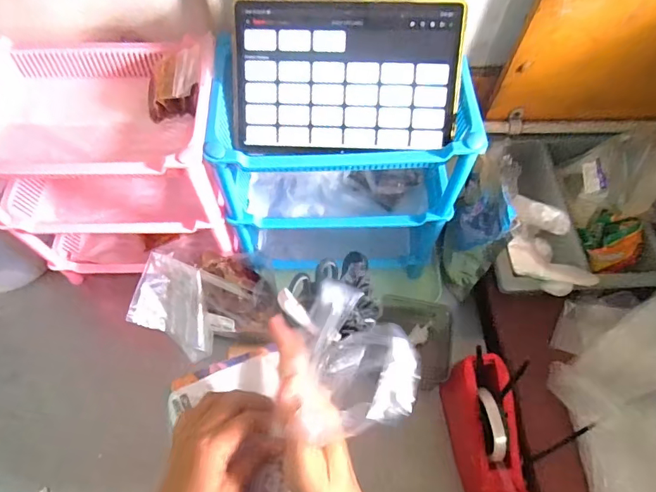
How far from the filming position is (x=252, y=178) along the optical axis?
26.88 inches

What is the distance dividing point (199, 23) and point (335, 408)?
51.2cm

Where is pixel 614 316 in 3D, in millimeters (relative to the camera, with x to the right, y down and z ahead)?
(429, 106, 689)

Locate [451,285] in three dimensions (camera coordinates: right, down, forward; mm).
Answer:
(204, 66, 756)

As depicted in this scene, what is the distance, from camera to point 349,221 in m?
0.633

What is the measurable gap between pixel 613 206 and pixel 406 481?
0.520 meters

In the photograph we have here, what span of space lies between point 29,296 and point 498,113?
0.862 meters

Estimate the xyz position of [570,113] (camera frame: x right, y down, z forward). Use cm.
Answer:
(40.0, -22.0, 75.2)

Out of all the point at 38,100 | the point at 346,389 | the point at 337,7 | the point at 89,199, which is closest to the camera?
the point at 346,389

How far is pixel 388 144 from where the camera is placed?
531 millimetres

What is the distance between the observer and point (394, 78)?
0.507m

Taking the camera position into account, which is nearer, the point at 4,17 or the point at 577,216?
the point at 4,17

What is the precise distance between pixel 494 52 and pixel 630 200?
301mm

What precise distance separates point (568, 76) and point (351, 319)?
0.496 metres

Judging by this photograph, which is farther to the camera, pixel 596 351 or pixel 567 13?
pixel 596 351

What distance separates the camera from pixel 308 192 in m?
0.684

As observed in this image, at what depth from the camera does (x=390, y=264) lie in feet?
2.569

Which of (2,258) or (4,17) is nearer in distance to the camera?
(4,17)

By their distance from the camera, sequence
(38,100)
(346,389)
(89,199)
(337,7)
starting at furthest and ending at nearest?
(89,199) → (38,100) → (337,7) → (346,389)

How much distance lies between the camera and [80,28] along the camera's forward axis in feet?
1.987

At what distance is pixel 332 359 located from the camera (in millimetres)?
370

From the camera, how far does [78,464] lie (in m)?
0.654

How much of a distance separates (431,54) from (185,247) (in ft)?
1.704
